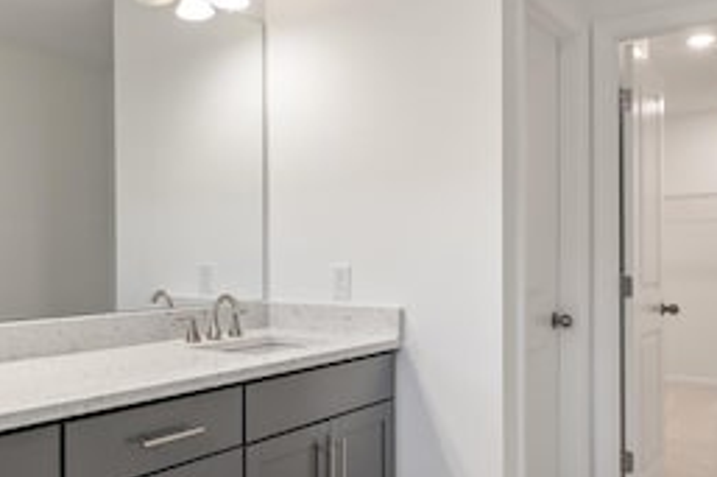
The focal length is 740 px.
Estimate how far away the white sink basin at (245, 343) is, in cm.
250.0
